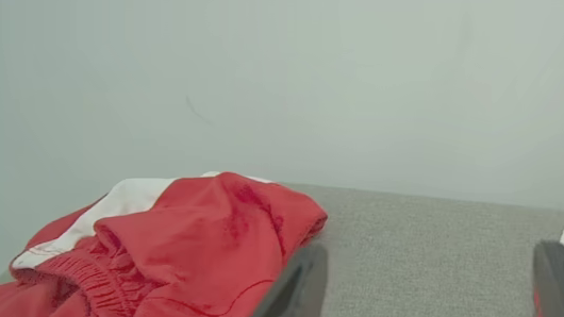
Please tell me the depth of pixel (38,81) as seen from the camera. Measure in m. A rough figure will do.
0.74
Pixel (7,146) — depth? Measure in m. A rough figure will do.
0.78
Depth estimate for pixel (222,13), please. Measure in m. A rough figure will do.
0.64
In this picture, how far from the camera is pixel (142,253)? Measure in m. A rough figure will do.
0.31
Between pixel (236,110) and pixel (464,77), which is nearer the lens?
pixel (464,77)
